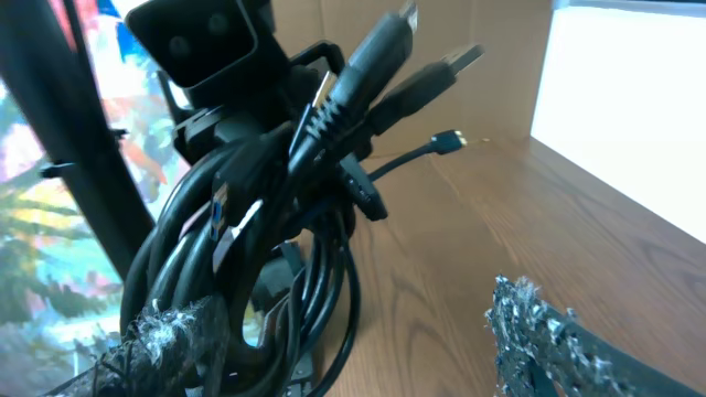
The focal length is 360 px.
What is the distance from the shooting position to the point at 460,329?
550 millimetres

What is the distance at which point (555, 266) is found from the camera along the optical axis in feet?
2.109

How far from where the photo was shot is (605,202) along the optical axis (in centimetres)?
79.0

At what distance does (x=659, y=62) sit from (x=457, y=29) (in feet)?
1.412

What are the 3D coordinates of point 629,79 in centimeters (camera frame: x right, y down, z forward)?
(60.0, -25.1, 76.0)

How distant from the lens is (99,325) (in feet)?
4.070

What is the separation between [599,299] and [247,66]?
0.649 metres

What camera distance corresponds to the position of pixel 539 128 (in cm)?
106.6

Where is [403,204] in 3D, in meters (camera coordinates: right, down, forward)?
(0.126, 0.018, 0.849)

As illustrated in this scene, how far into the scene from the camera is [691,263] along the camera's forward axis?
62.1 cm

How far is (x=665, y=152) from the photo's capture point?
703mm

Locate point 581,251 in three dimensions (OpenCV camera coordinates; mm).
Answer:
(436, 104, 667)

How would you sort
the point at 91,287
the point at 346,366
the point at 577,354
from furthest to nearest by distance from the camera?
the point at 91,287 → the point at 346,366 → the point at 577,354

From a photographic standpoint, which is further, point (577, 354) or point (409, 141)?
point (409, 141)

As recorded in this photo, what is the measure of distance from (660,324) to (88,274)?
4.698ft

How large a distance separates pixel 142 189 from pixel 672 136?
4.147 ft

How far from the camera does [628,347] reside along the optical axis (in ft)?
1.639

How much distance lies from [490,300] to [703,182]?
0.458m

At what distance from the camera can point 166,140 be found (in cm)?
96.7

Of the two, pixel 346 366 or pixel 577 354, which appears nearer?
pixel 577 354

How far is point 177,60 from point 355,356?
1.578 ft

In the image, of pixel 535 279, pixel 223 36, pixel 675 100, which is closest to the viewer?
pixel 223 36

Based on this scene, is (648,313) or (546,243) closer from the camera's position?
(648,313)
